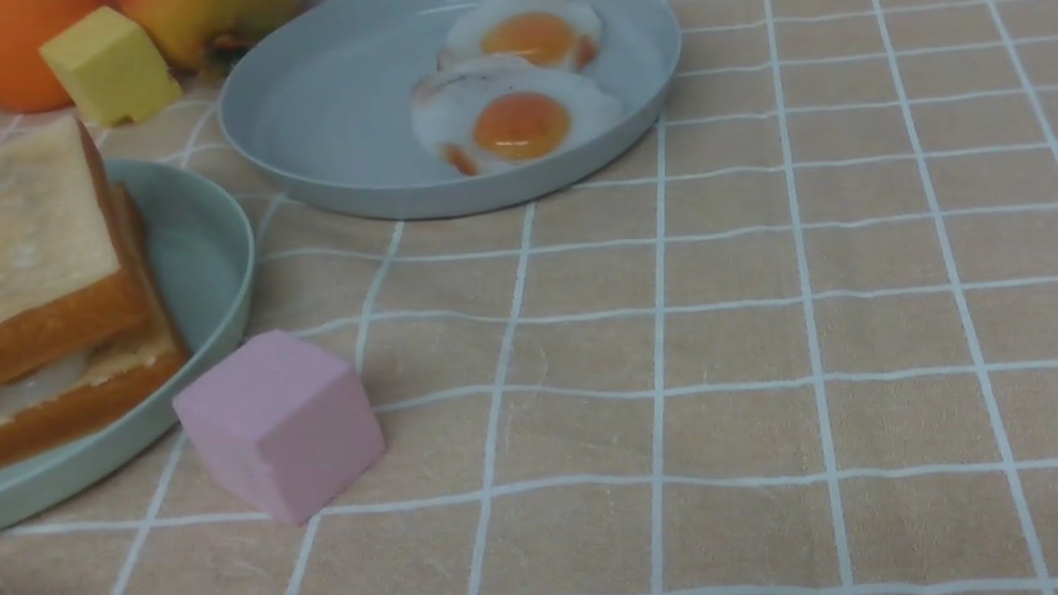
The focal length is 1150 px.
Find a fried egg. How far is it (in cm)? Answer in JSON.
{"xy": [533, 24], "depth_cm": 50.4}
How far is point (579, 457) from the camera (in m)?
0.33
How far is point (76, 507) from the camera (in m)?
0.33
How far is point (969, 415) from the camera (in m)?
0.33
